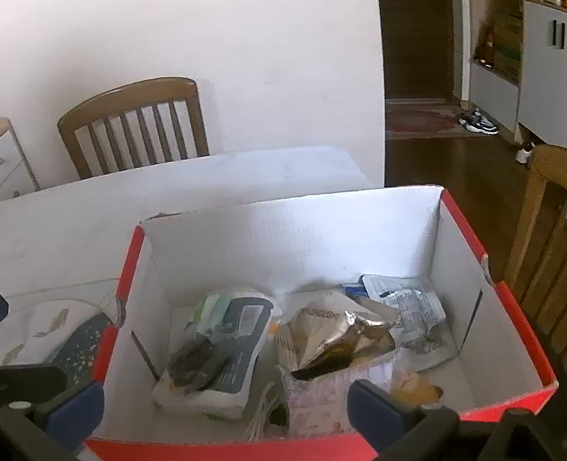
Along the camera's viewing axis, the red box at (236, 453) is 18 cm out.
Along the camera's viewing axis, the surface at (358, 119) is 136 cm out.
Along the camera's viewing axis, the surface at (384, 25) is 256 cm out.
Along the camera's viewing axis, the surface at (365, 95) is 131 cm out.
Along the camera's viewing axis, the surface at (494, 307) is 26 cm out.
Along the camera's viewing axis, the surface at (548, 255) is 69 cm out.
